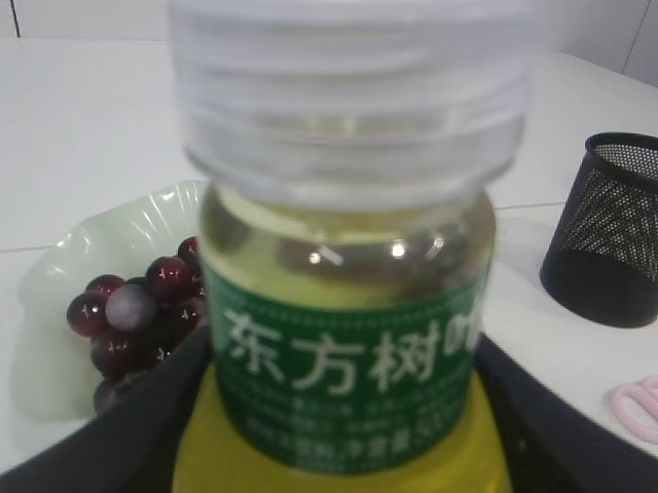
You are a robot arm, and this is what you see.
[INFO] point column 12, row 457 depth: 22.1 cm
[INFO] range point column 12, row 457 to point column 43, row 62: 64.4 cm
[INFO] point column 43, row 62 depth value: 70.8 cm
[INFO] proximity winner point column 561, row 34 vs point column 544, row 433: Point column 544, row 433
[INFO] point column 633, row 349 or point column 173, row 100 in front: Point column 633, row 349
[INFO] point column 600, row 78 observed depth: 89.7 cm
